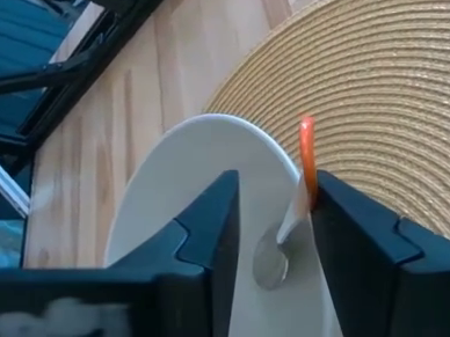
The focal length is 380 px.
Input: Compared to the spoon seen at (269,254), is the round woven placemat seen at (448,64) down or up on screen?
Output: up
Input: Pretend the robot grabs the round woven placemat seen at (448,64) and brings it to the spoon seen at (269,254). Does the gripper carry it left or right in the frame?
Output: left
